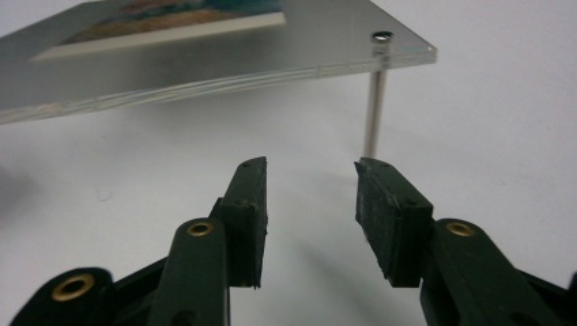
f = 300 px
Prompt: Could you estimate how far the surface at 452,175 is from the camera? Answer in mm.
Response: About 149 millimeters from the camera.

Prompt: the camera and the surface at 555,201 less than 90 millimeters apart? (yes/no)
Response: No.

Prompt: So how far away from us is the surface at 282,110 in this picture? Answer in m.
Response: 0.20 meters or so.

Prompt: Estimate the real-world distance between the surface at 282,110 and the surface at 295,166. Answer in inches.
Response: Straight line: 2 inches.

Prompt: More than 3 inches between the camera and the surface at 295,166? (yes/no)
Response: Yes.

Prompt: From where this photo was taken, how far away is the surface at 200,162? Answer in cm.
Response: Roughly 18 centimeters from the viewpoint.

